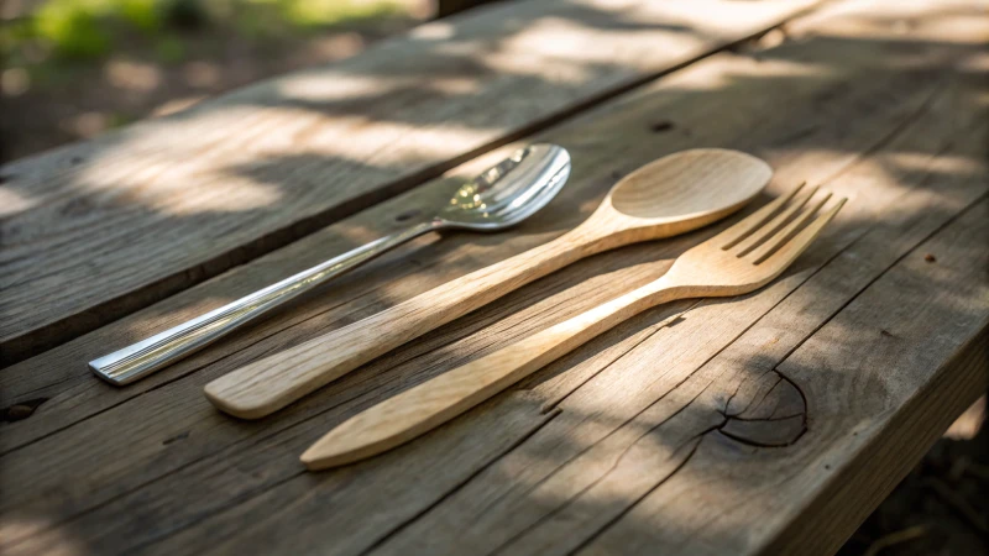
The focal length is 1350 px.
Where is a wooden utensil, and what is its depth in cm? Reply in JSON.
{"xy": [606, 227], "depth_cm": 41.2}
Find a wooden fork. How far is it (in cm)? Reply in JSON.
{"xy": [521, 360], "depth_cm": 35.1}
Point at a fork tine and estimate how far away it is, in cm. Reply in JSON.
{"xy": [802, 239], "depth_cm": 40.7}
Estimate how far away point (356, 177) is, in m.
0.47
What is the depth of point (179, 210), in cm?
44.5
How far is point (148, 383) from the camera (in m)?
0.36
